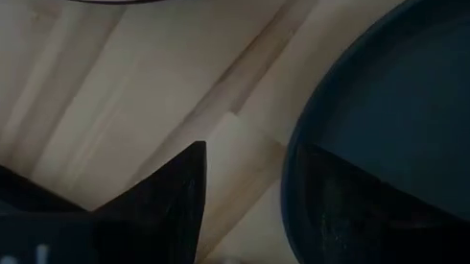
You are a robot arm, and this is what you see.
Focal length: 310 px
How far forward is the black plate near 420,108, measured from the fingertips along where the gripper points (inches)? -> Approximately 1.7 inches.
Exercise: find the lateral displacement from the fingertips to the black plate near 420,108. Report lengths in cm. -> My estimate is 8.3 centimetres right.
